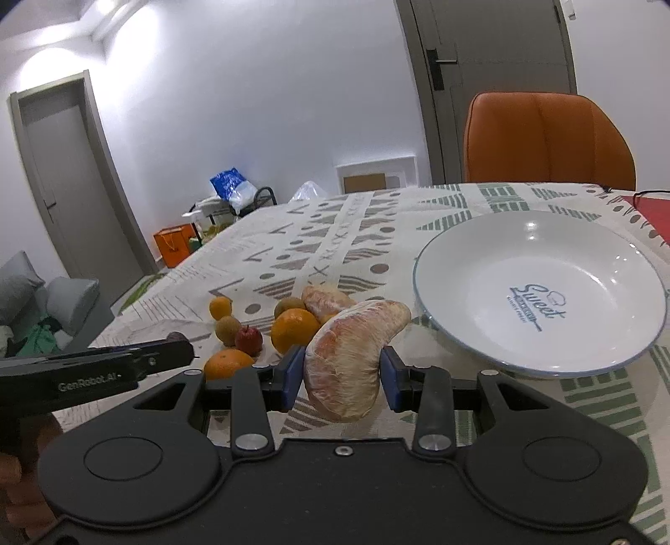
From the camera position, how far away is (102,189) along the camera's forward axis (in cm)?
201.8

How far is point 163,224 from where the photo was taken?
2.41 meters

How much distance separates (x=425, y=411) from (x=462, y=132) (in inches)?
66.66

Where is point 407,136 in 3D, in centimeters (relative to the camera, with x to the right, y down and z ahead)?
(34.2, -76.0, 155.0)

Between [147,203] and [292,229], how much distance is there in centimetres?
259.1

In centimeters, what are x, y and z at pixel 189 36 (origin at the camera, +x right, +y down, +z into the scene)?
(-104.8, -163.1, 144.7)

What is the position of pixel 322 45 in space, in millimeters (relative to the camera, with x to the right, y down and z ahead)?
(-117, -1270, 1371)

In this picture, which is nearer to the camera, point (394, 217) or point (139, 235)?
point (394, 217)

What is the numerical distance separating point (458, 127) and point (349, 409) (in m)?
1.67

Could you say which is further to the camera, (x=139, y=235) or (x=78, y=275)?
(x=139, y=235)

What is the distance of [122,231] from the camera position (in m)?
2.25

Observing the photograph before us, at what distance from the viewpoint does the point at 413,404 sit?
0.09m

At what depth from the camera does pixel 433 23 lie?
1.15 meters

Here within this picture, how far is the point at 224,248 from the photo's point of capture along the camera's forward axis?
48.0 cm

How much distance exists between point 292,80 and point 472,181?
1.43 m

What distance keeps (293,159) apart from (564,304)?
183.3cm

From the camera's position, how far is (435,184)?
163.8 cm

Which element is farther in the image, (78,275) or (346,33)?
(78,275)

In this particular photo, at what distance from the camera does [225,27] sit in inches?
54.52

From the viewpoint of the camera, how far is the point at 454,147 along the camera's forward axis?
1496mm

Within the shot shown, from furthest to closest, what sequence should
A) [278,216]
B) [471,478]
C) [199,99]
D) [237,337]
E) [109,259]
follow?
[109,259] > [199,99] > [278,216] > [237,337] > [471,478]

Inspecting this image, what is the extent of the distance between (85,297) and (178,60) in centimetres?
166.9

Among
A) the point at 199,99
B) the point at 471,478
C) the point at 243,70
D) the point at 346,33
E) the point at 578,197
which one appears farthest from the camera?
the point at 199,99
